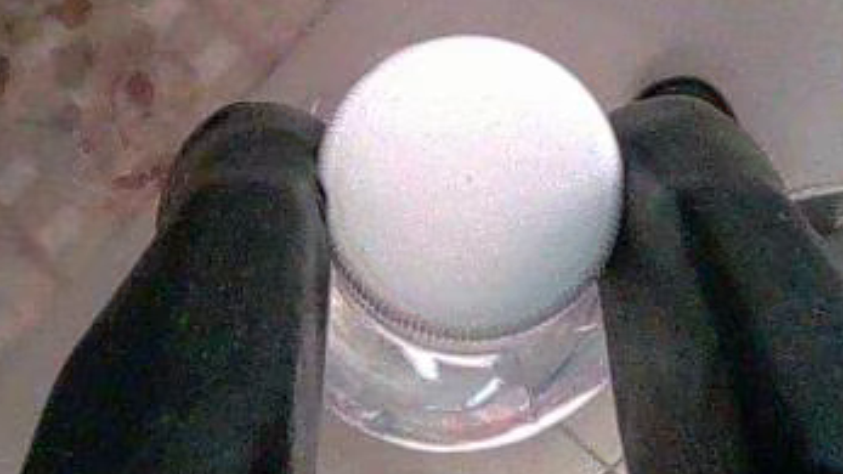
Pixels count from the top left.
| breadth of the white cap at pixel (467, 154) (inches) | 1.0 |
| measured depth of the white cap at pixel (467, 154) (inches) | 3.5 |
